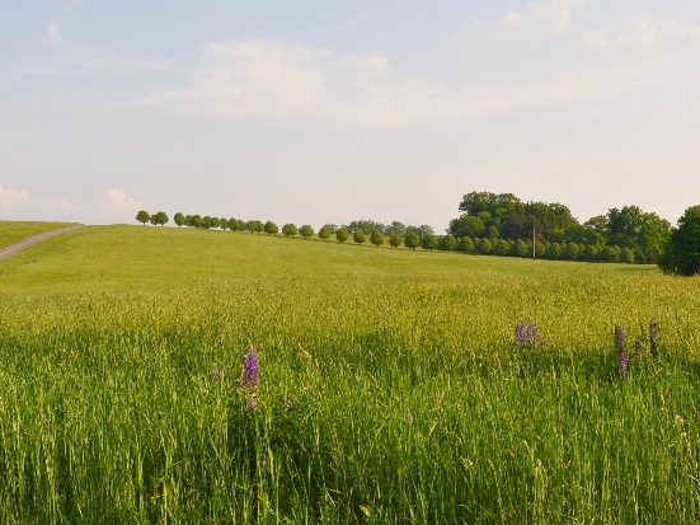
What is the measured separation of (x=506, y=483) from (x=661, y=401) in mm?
1988

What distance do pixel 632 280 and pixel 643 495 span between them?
21208 mm

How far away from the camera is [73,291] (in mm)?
31648

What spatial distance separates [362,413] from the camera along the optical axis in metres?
5.65

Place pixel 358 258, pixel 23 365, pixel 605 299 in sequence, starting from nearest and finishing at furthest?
1. pixel 23 365
2. pixel 605 299
3. pixel 358 258

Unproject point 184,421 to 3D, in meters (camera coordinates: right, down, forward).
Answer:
(-1.26, 1.22, 5.67)

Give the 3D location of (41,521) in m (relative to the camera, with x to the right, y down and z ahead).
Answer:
(-2.09, 1.76, 5.13)

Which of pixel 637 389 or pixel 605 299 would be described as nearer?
pixel 637 389

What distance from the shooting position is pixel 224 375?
717 cm

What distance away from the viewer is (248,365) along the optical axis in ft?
20.0

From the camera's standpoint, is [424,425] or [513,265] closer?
[424,425]

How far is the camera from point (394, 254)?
6496 cm

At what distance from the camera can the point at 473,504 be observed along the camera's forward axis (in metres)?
4.83

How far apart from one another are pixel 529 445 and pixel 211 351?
19.1 feet

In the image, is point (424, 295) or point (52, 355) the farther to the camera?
point (424, 295)

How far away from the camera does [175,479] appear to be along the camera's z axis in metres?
5.33

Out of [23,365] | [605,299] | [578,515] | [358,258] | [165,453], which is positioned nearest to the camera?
[578,515]

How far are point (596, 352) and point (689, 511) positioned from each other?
460 centimetres

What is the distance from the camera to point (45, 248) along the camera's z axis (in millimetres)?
58436

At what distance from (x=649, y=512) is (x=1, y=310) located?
44.1ft

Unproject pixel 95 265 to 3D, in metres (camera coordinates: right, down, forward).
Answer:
(-16.14, 0.13, 47.12)

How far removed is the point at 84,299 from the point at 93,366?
8.54m

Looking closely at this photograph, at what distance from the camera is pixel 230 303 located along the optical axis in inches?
566
